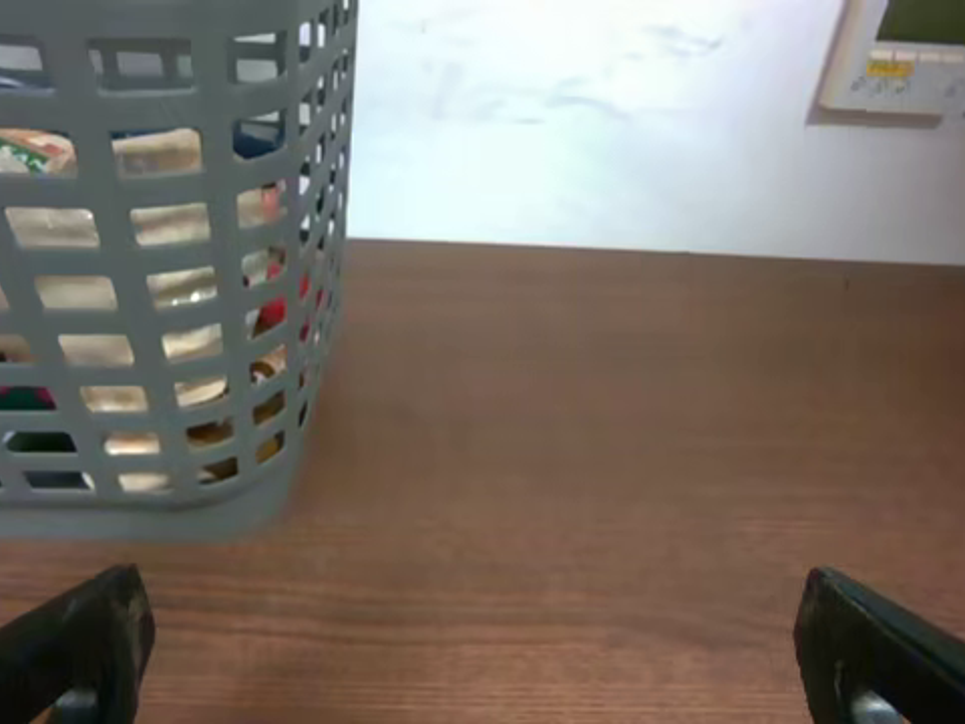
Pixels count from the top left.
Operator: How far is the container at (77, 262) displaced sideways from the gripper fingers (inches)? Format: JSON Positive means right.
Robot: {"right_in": -4.7}
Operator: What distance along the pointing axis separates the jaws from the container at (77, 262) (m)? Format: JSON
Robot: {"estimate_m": 0.117}
